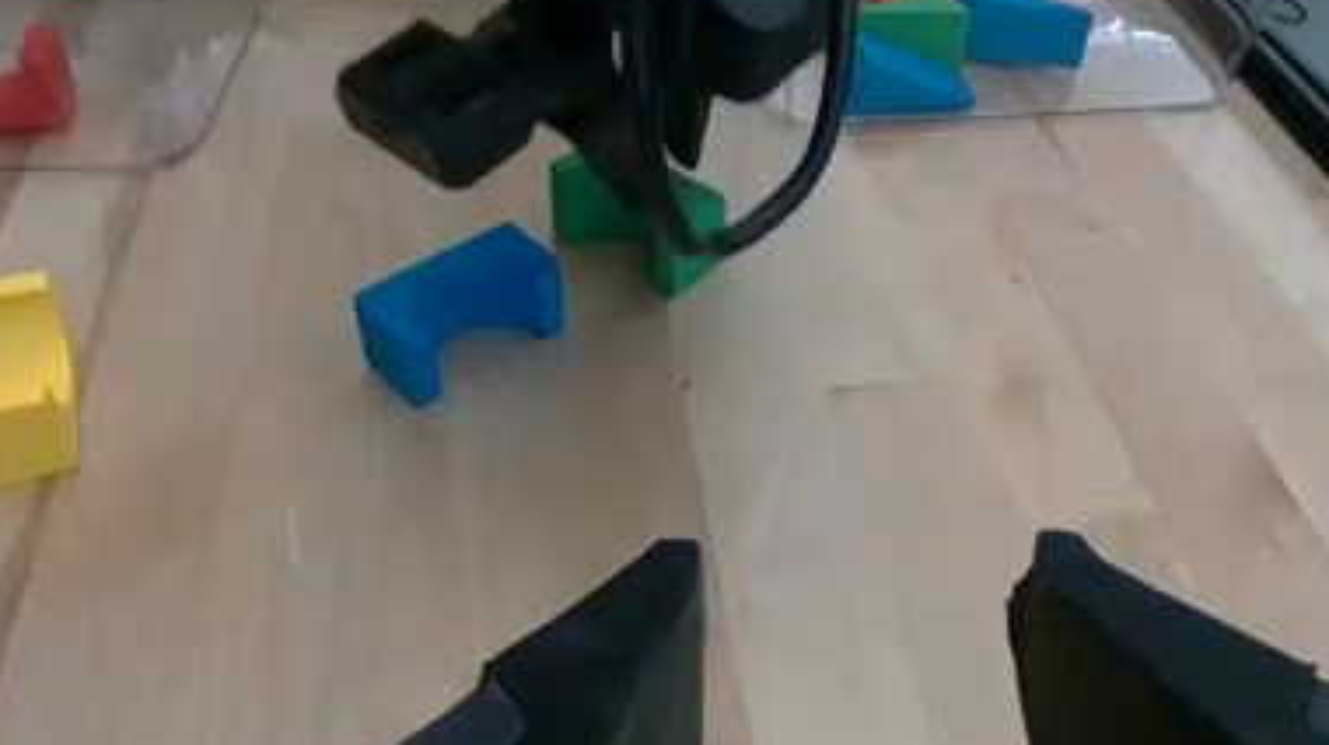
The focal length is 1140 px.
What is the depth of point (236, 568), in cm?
31.3
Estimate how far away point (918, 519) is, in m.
0.343
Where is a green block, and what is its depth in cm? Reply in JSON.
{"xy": [918, 19], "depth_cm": 50.5}
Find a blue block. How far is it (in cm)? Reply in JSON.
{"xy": [477, 288], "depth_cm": 37.3}
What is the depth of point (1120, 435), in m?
0.375
